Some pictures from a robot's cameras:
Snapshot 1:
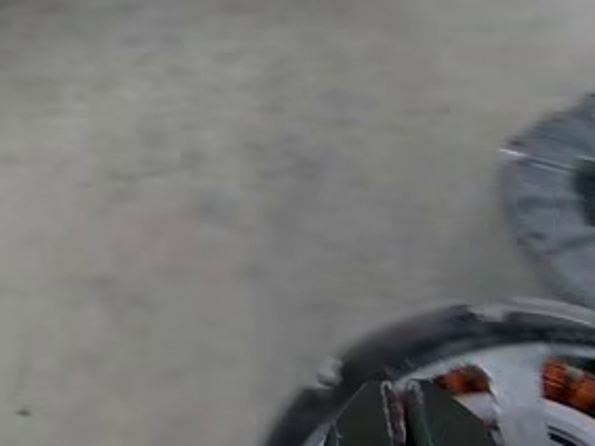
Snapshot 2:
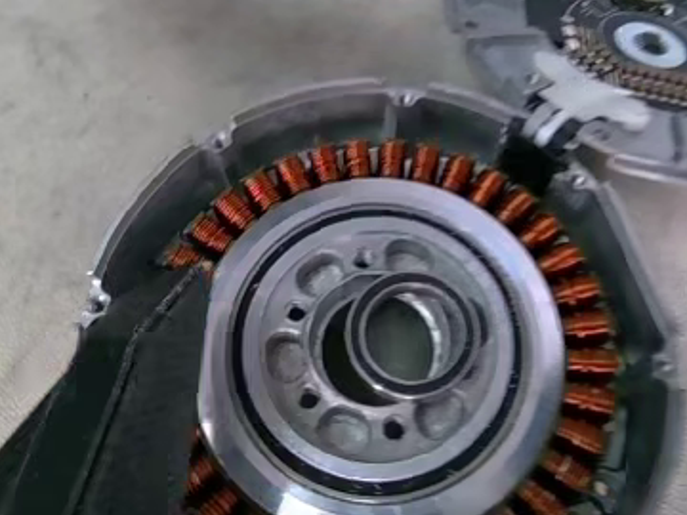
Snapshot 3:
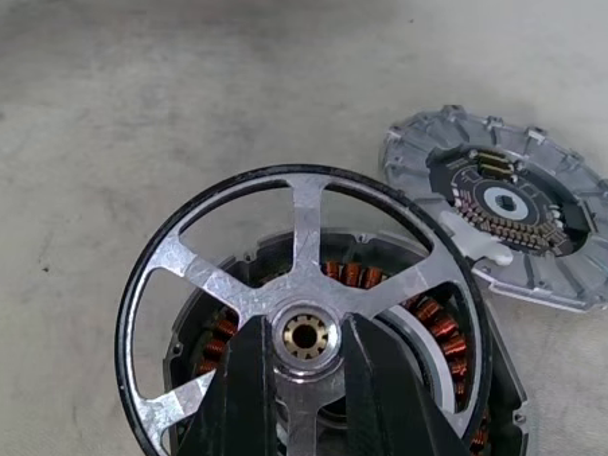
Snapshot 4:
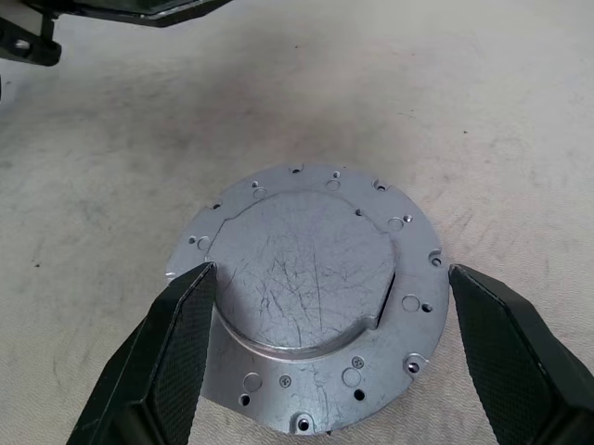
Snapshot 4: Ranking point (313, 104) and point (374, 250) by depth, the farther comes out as point (313, 104).
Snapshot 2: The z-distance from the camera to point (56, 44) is 6.8 inches.
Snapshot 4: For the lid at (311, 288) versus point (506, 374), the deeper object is the lid at (311, 288).
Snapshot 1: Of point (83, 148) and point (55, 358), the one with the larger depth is point (83, 148).
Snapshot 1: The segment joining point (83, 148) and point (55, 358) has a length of 2.7 inches.
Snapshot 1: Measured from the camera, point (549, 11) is 9.8 inches away.
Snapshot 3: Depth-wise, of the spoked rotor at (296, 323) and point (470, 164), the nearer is the spoked rotor at (296, 323).
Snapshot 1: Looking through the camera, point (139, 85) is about 9.9 inches away.
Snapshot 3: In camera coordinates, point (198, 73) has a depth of 9.1 inches.
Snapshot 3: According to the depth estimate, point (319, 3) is 10.4 inches from the camera.
